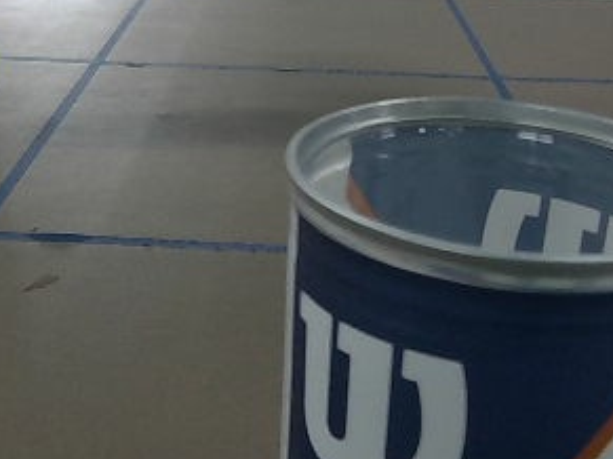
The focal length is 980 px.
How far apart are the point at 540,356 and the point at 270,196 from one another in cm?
54.9

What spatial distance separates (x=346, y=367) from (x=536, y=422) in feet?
0.101

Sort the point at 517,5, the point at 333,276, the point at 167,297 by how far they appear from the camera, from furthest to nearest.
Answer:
the point at 517,5 > the point at 167,297 > the point at 333,276

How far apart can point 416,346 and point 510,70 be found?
90.1 cm

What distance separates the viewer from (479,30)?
1166 mm

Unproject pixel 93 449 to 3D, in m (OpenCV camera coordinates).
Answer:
(-0.094, 0.097, 0.429)

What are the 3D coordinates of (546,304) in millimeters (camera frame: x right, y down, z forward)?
(34, 11, 143)

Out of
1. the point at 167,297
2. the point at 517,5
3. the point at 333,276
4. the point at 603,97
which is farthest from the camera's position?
the point at 517,5

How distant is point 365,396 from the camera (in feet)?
0.525

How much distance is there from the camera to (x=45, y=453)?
1.391 ft

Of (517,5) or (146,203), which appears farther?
(517,5)

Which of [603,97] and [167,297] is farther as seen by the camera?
[603,97]

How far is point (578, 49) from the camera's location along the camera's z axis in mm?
1105

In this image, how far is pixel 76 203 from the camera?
0.663 m

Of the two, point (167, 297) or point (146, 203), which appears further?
point (146, 203)

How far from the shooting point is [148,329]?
523mm

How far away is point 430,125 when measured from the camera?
0.644 ft

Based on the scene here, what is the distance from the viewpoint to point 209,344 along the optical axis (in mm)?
514

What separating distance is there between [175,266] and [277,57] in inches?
18.55

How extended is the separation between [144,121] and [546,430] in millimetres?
700

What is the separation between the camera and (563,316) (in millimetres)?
144

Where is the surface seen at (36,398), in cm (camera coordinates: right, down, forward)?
(-12.8, 8.1, 46.0)

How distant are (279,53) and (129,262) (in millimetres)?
491
